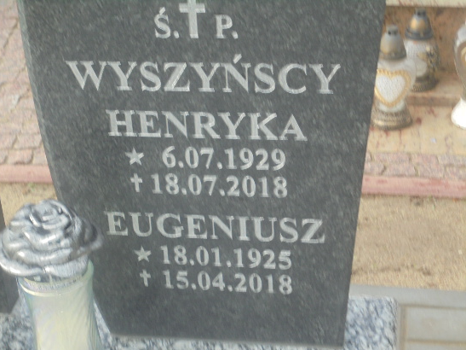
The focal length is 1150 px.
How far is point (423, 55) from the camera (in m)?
2.789
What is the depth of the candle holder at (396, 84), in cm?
271.6
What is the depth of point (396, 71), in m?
2.663
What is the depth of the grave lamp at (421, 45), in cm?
284.0
